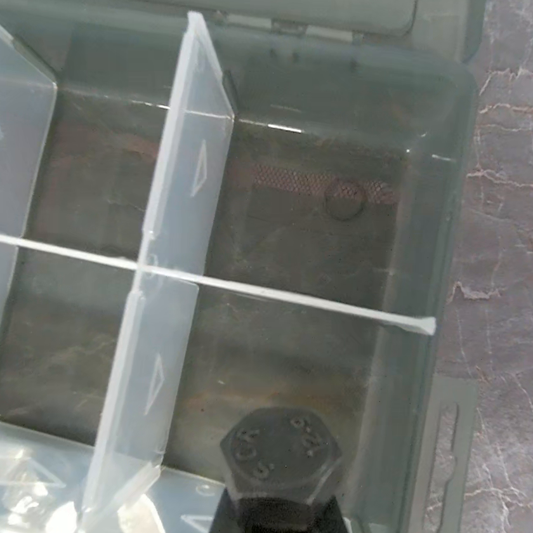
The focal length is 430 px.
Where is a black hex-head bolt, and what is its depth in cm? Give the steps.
Pixel: (297, 490)
Edges: (236, 512), (340, 480)
Span in the image = √((340 - 236)² + (512 - 480)²) = 109 px
Real span ≈ 2.0 cm
Distance from the camera = focal length · real span / span in the image = 430 · 2.0 / 109 = 7.9 cm
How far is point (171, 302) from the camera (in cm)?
12.5
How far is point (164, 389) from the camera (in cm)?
13.9
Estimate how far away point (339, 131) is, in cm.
15.6
